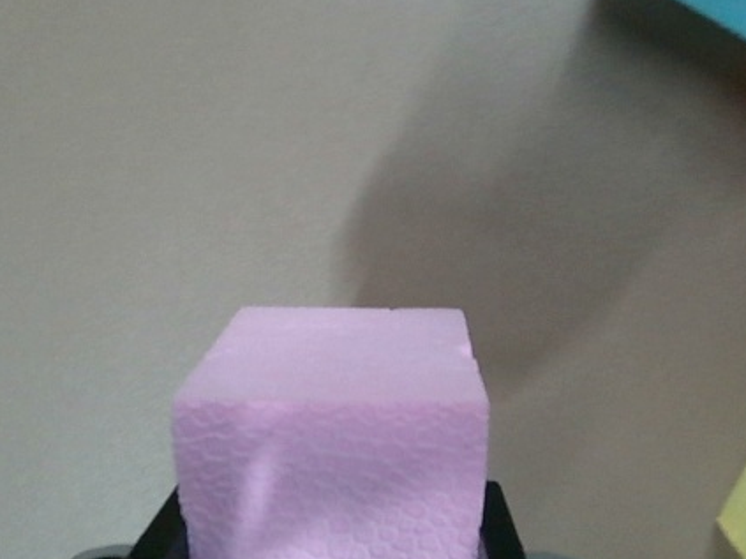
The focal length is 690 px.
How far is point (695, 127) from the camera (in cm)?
21.4
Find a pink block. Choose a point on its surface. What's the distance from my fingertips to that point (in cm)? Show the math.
Where the fingertips would meet: pixel (340, 533), depth ≈ 16.4 cm
Pink block: pixel (332, 425), depth ≈ 12.3 cm
Ahead = object depth - fingertip depth = 12.3 - 16.4 = -4.1 cm
Right of the fingertips ≈ 0.1 cm
Down from the fingertips ≈ -3.5 cm
Straight-line distance = √(ahead² + right² + down²) = √((-4.1)² + 0.1² + (-3.5)²) = 5.4 cm
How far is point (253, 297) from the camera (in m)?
0.238
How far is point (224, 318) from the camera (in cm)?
24.1
